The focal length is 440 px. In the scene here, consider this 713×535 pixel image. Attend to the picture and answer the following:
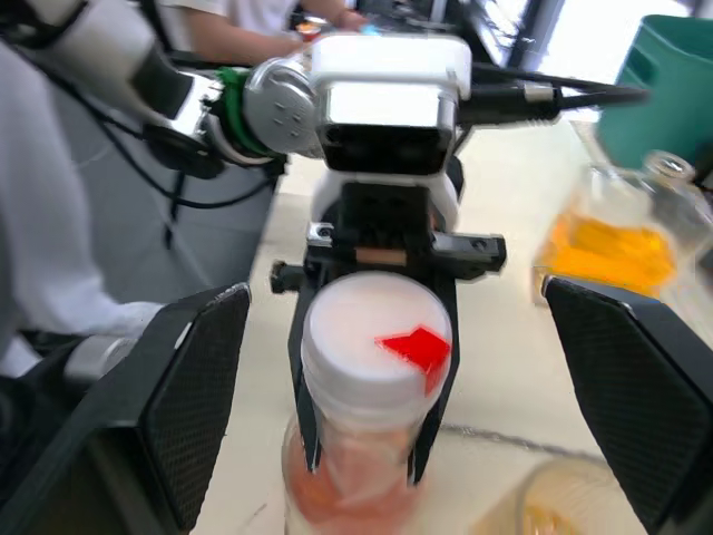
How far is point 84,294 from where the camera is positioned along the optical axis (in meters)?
0.97

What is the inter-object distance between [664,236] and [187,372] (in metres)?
0.35

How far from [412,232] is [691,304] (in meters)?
0.38

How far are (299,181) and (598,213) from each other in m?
0.28

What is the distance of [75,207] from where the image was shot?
2.817 ft

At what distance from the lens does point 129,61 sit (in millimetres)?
283

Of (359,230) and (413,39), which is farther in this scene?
(359,230)

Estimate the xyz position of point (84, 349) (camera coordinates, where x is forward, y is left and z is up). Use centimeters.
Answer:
(43.3, 27.5, -8.6)

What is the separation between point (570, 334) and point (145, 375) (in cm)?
8.1

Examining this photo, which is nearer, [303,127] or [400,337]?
[400,337]

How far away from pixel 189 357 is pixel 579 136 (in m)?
0.67

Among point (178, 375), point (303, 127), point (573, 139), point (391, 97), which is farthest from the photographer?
point (573, 139)

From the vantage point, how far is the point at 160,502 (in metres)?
0.06

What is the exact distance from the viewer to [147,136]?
12.57 inches

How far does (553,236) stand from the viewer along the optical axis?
0.36m

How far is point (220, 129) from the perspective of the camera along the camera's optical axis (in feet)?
0.98

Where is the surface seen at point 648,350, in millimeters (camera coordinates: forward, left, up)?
(66, -45, -13)

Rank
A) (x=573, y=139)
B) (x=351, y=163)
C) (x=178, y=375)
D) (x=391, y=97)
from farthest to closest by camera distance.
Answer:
(x=573, y=139) > (x=351, y=163) > (x=391, y=97) > (x=178, y=375)

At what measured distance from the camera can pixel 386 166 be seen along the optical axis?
148 millimetres

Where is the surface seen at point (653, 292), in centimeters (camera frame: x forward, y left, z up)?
(33.9, -23.3, -2.3)

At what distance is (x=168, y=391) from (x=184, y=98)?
0.31 meters

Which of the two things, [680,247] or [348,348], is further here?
[680,247]

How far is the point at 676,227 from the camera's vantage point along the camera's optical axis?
0.30 m
